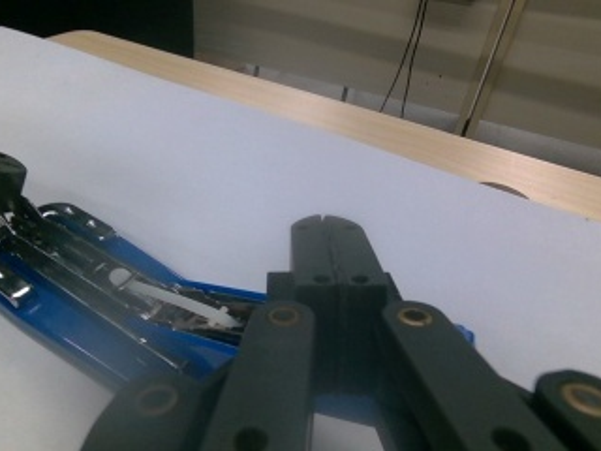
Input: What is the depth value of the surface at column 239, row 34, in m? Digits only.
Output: 1.460
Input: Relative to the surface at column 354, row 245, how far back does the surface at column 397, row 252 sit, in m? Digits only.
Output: 0.127
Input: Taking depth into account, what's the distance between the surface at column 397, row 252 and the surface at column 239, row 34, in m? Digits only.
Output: 1.451
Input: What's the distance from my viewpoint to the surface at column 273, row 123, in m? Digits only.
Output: 0.319
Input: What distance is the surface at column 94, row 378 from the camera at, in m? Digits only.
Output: 0.154
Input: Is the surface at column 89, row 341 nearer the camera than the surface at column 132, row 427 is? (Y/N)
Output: N
